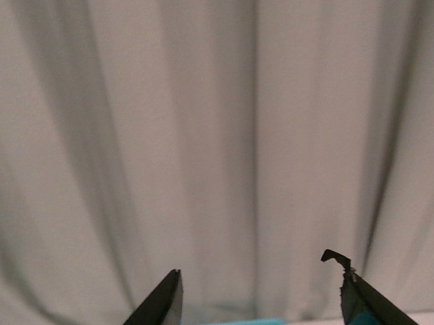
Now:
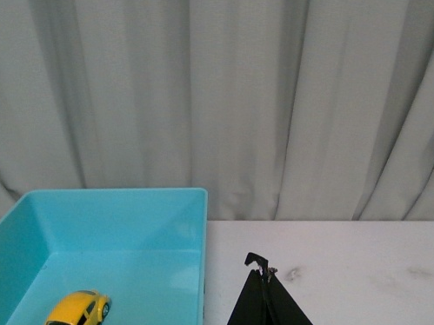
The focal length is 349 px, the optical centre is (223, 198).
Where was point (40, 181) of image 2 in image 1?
[84, 306]
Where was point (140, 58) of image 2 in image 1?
[200, 186]
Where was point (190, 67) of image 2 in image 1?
[262, 192]
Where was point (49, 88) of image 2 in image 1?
[92, 226]
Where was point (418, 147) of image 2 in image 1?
out of view
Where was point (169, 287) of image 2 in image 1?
out of view
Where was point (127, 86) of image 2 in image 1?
[184, 214]
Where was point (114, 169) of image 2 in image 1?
hidden
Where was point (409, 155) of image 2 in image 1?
out of view
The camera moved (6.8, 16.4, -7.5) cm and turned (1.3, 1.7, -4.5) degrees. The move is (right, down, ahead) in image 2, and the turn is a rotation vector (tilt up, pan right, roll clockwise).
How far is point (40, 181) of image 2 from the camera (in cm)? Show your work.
Same point in image 1: (84, 306)
Lens distortion: small
Corrected for the turn = (84, 306) rotated by (-1.3, -1.7, 4.5) degrees = (62, 304)
Disparity in y = 304 - 181 = 123 px
Pixels from centre = 304 - 198 = 106 px
Depth = (focal length * move down - pixels from centre * move ahead) / disparity = (349 * 16.4 - 106 * (-7.5)) / 123 = (5723.6 - (-795)) / 123 = 6518.6 / 123 = 53.0 cm
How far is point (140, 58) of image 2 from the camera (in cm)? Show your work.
Same point in image 1: (200, 186)
Lens distortion: small
Corrected for the turn = (200, 186) rotated by (-1.3, -1.7, 4.5) degrees = (190, 192)
Disparity in y = 192 - 58 = 134 px
Pixels from centre = 192 - 198 = -6 px
Depth = (focal length * move down - pixels from centre * move ahead) / disparity = (349 * 16.4 - (-6) * (-7.5)) / 134 = (5723.6 - 45) / 134 = 5678.6 / 134 = 42.4 cm
